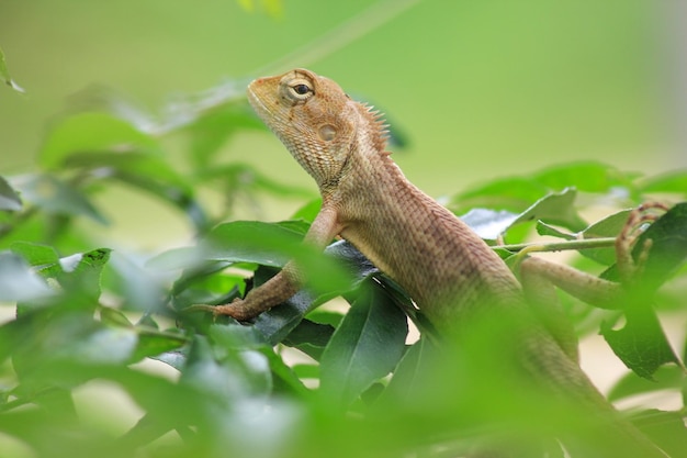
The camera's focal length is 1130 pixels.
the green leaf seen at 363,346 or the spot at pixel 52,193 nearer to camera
The green leaf seen at 363,346

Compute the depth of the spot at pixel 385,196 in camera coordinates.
About 267mm

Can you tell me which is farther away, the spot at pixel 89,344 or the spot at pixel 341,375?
The spot at pixel 341,375

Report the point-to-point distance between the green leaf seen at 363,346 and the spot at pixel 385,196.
About 62mm

